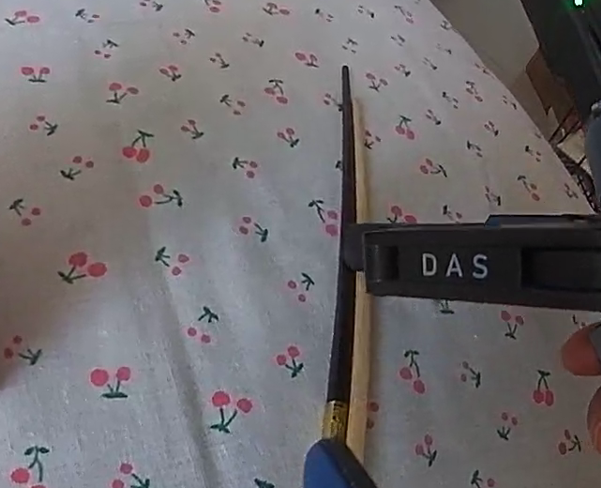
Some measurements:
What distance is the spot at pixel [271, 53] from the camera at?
30.8 centimetres
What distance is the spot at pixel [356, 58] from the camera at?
33.5 centimetres
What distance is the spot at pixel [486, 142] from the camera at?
33.7 centimetres
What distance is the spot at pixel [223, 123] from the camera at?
26.4 centimetres
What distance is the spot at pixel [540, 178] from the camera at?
33.7 centimetres
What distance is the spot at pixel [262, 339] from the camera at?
21.1 centimetres
